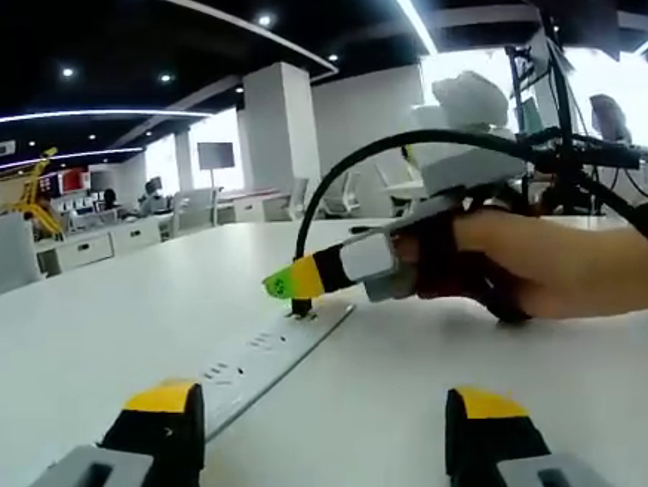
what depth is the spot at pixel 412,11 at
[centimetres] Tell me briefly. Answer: The depth of the spot at pixel 412,11 is 231 centimetres.
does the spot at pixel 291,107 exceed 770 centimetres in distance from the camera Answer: No
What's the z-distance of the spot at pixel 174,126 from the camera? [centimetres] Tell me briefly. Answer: The spot at pixel 174,126 sits 536 centimetres from the camera.
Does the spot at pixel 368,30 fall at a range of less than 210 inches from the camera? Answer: Yes
